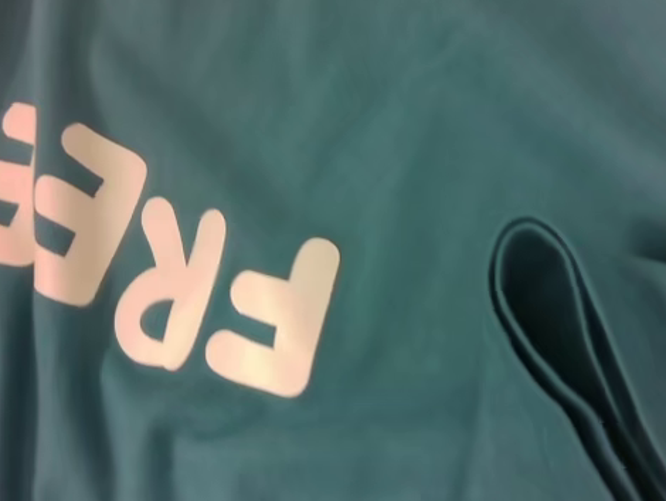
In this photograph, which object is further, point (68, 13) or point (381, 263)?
point (68, 13)

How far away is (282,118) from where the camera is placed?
0.860ft

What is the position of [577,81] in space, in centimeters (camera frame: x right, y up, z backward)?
(6.6, 4.5, -23.3)

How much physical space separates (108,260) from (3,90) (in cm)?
7.4

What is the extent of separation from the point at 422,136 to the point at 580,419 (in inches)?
3.47

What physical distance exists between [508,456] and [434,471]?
0.02 m

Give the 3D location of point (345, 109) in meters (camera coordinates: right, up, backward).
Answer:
(0.004, 0.042, -0.255)

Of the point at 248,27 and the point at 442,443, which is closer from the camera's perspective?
the point at 442,443

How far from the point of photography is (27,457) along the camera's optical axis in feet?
0.88

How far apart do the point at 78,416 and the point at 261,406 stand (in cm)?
6.1

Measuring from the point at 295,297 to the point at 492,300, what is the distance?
57 millimetres

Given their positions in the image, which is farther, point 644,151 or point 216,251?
point 216,251

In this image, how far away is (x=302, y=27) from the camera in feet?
0.86

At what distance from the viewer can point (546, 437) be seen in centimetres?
21.8

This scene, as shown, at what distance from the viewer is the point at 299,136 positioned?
26.0 cm

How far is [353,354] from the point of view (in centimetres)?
23.9

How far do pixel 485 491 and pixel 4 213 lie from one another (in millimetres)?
177

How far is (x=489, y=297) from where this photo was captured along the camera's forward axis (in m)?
0.23

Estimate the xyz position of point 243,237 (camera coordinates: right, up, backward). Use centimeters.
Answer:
(-2.7, 0.4, -26.0)

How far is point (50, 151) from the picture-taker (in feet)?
0.92

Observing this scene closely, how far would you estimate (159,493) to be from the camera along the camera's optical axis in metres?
0.25
